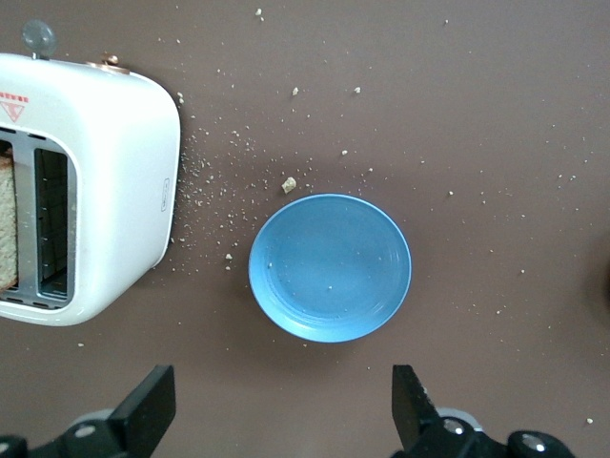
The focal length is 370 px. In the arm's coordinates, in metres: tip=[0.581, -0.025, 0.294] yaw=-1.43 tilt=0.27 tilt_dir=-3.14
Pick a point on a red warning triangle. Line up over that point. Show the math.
Red warning triangle: pixel (13, 110)
Where the gripper would land: (307, 203)
Offset right in the picture ≈ -0.203 m
Offset up in the picture ≈ 0.111 m
Picture right, in the arm's axes = (cos(yaw), sin(yaw)) = (cos(-1.43), sin(-1.43)) = (0.140, -0.990)
Picture up, in the arm's axes = (-sin(yaw), cos(yaw)) = (0.990, 0.140)
Move = offset right · picture right + offset up · picture up = -0.203 · (0.140, -0.990) + 0.111 · (0.990, 0.140) = (0.081, 0.217) m
Goal = tip + move = (0.581, -0.025) + (0.081, 0.217) = (0.662, 0.192) m
Distance to move = √(0.081² + 0.217²) = 0.232 m
Lined up to begin with (within 0.02 m)? 0.232 ≥ 0.02, so no
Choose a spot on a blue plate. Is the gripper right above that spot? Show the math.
Blue plate: pixel (331, 258)
Where the gripper would land: (307, 203)
Offset right in the picture ≈ 0.027 m
Offset up in the picture ≈ -0.074 m
Picture right, in the arm's axes = (cos(yaw), sin(yaw)) = (cos(-1.43), sin(-1.43)) = (0.140, -0.990)
Picture up, in the arm's axes = (-sin(yaw), cos(yaw)) = (0.990, 0.140)
Move = offset right · picture right + offset up · picture up = 0.027 · (0.140, -0.990) + (-0.074) · (0.990, 0.140) = (-0.069, -0.037) m
Goal = tip + move = (0.581, -0.025) + (-0.069, -0.037) = (0.512, -0.062) m
Distance to move = √((-0.069)² + (-0.037)²) = 0.078 m
Lined up (within 0.02 m)? 0.078 ≥ 0.02, so no
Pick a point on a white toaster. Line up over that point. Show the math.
White toaster: pixel (91, 131)
Where the gripper would land: (307, 203)
Offset right in the picture ≈ -0.153 m
Offset up in the picture ≈ 0.095 m
Picture right, in the arm's axes = (cos(yaw), sin(yaw)) = (cos(-1.43), sin(-1.43)) = (0.140, -0.990)
Picture up, in the arm's axes = (-sin(yaw), cos(yaw)) = (0.990, 0.140)
Move = offset right · picture right + offset up · picture up = -0.153 · (0.140, -0.990) + 0.095 · (0.990, 0.140) = (0.073, 0.165) m
Goal = tip + move = (0.581, -0.025) + (0.073, 0.165) = (0.654, 0.140) m
Distance to move = √(0.073² + 0.165²) = 0.180 m
Lined up to begin with (within 0.02 m)? 0.180 ≥ 0.02, so no
